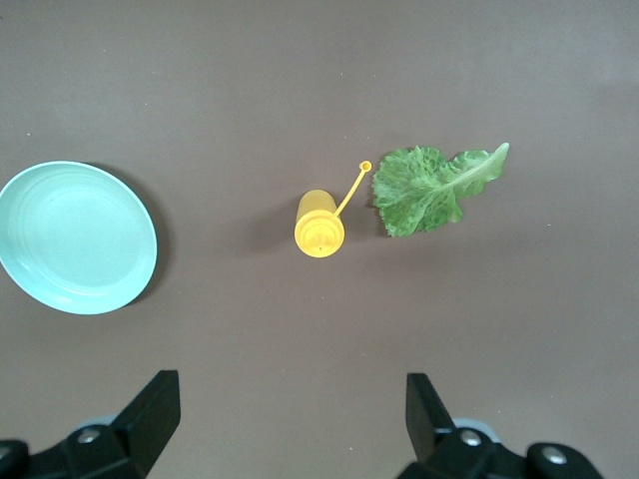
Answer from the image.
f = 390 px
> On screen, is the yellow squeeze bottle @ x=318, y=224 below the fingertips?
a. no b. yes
a
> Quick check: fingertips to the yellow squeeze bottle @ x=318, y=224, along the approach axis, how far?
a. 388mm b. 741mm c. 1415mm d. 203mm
d
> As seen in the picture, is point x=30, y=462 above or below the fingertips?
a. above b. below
b
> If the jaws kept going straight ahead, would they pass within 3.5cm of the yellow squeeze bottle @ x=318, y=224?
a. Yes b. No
b
